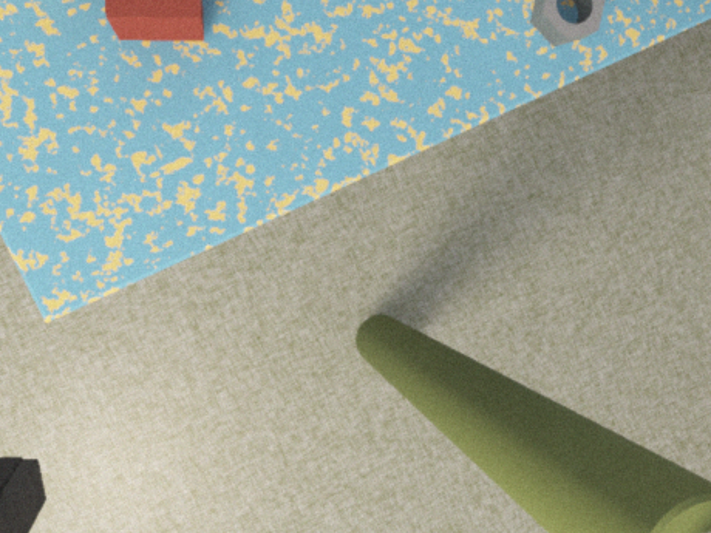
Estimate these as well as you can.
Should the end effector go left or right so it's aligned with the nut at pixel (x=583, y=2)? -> From what I can see, right.
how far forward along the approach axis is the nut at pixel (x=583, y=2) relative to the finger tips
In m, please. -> 0.336 metres from the fingertips.
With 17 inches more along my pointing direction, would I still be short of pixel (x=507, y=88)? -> No.
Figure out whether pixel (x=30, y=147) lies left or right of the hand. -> Easy: left.
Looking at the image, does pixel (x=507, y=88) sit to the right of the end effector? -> Yes.
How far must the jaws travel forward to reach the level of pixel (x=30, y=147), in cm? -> Still 27.5 centimetres.
